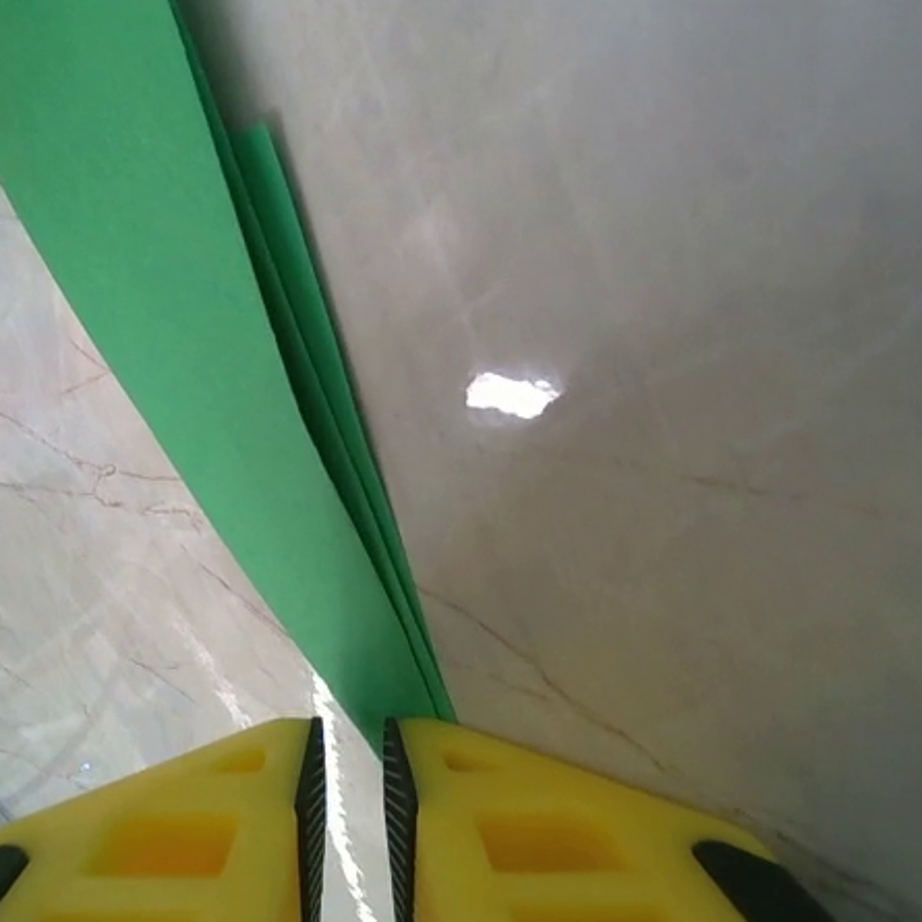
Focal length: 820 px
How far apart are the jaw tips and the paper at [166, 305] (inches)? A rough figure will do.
2 inches
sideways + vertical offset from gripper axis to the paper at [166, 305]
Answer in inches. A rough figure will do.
1 inch to the left / 2 inches up
